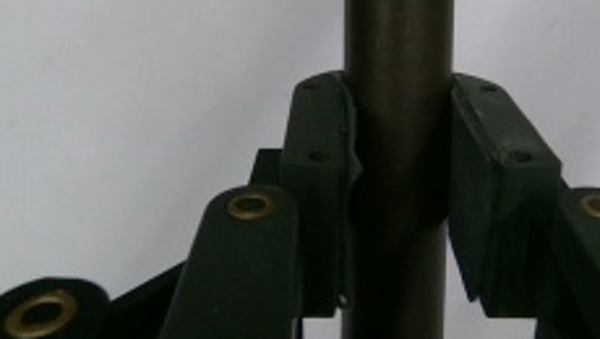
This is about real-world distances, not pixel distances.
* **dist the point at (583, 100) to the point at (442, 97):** 6 inches
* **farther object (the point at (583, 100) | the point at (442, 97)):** The point at (583, 100)
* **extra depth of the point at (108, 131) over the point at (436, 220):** 6 inches
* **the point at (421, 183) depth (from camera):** 3 inches
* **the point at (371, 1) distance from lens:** 3 inches
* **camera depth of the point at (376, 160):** 3 inches
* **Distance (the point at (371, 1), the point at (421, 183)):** 1 inch
